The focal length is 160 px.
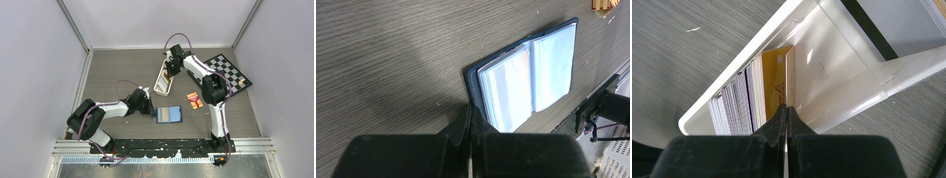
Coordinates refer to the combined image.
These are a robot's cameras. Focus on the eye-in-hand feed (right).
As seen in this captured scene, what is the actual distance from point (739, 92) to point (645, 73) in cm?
21.6

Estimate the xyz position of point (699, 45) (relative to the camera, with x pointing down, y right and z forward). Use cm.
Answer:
(-5.8, -12.0, 21.1)

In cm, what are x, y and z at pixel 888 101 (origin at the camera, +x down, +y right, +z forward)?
(1.3, 10.9, 17.6)

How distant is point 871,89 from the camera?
0.126 meters

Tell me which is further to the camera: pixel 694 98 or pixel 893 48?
pixel 694 98

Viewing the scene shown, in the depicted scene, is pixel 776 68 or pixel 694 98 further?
pixel 694 98

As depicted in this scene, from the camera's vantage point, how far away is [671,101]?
10.51 inches

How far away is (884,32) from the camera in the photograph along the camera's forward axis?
136 millimetres

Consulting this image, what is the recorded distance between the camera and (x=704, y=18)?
194 millimetres

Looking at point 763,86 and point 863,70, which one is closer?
point 763,86

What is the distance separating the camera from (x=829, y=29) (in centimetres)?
16.1

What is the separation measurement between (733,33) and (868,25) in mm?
146

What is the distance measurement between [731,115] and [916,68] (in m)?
0.164

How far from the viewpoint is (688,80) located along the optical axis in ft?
0.784

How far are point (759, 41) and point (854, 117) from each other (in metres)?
0.143

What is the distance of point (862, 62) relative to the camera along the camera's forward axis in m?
0.165

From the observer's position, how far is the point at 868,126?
0.194 metres
